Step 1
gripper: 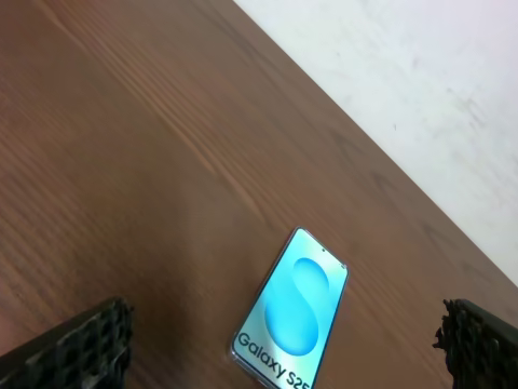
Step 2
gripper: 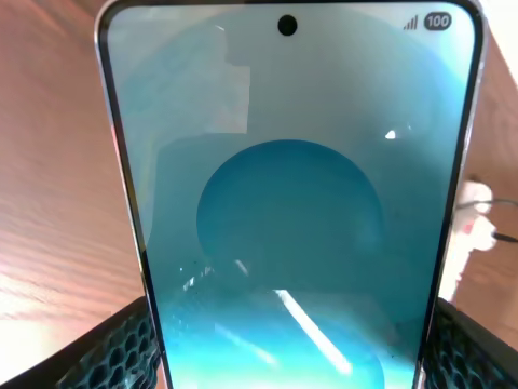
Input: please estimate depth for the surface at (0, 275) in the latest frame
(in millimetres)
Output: 244 millimeters
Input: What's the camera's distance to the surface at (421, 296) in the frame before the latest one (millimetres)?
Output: 405 millimeters
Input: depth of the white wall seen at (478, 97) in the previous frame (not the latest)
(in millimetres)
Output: 507 millimeters
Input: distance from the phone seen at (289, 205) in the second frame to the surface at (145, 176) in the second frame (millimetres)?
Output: 31 millimeters
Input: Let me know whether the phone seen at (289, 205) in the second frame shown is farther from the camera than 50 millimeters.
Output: yep
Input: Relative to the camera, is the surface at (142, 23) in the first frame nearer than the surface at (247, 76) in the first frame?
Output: yep
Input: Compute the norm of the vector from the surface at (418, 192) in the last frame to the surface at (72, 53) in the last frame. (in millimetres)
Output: 244 millimeters
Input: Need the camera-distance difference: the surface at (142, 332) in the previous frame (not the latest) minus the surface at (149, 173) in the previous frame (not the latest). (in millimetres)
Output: -71 millimeters
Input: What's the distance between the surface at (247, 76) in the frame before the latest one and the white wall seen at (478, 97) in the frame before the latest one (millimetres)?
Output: 352 millimeters
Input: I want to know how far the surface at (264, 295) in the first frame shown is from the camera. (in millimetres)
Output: 270 millimeters
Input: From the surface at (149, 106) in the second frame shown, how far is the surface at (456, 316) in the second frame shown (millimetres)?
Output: 79 millimeters
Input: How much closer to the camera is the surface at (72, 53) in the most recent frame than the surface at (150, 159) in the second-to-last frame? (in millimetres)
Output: 57 millimeters
